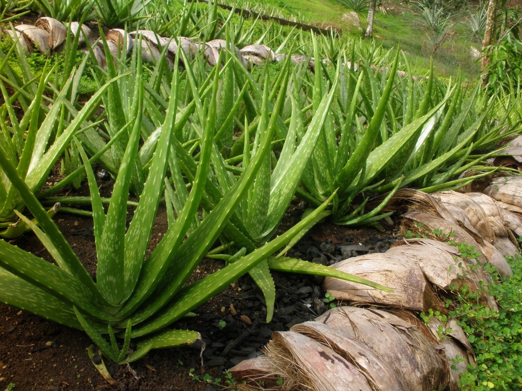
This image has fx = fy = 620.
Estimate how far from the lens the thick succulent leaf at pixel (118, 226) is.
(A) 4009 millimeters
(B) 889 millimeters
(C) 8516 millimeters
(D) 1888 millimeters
(B)
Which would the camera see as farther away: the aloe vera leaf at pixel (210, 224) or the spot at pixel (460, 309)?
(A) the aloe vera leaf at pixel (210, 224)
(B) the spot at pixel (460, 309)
(B)
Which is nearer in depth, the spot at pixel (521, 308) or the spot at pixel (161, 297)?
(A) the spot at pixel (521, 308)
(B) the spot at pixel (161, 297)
(B)
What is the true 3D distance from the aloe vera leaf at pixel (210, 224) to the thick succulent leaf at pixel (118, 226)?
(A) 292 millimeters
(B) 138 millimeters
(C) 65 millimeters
(B)
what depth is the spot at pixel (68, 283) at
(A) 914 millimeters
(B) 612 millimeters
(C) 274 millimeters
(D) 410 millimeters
(A)
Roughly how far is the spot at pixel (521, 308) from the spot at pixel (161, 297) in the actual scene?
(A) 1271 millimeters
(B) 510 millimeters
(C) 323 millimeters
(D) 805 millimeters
(D)
